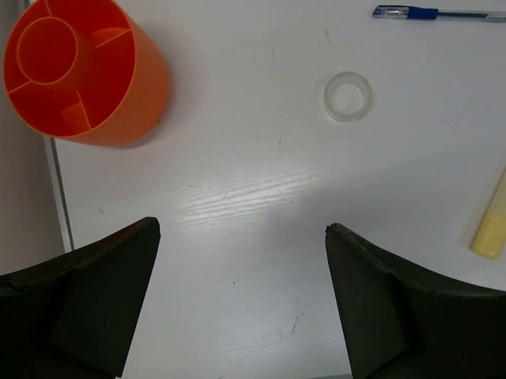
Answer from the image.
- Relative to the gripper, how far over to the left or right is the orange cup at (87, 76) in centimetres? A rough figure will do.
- left by 15 centimeters
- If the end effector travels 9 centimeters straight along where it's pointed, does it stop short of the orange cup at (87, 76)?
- yes
